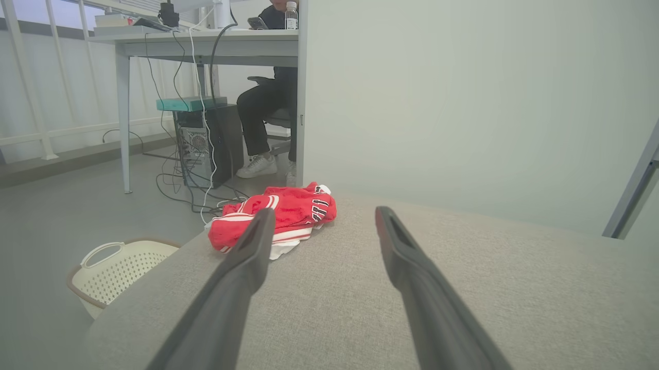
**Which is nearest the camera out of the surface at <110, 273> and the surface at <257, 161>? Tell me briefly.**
I'd say the surface at <110, 273>.

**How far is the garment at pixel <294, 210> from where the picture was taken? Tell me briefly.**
Depth: 38.9 centimeters.

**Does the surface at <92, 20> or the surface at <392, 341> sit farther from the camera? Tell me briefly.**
My answer is the surface at <92, 20>.

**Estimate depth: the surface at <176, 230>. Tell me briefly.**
It's 114.1 centimeters away.

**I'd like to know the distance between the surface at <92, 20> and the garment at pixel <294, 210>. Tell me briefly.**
roughly 244.7 centimeters

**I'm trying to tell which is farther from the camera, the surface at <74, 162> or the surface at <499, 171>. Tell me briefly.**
the surface at <74, 162>

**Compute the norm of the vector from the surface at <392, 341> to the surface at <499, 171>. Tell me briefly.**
Close to 69.9 centimeters.

